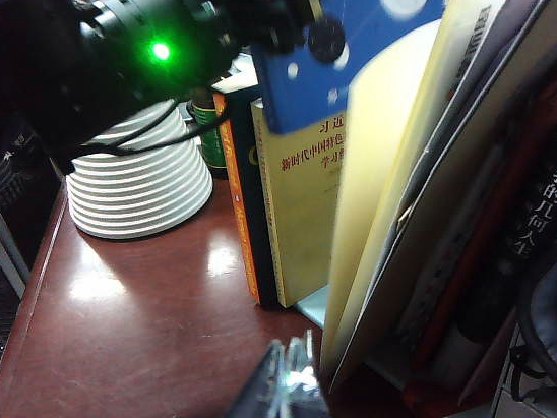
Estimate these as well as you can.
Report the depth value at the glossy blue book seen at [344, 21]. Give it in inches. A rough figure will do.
about 12 in
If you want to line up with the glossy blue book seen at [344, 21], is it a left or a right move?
right
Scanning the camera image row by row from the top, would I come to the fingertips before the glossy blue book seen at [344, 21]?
no
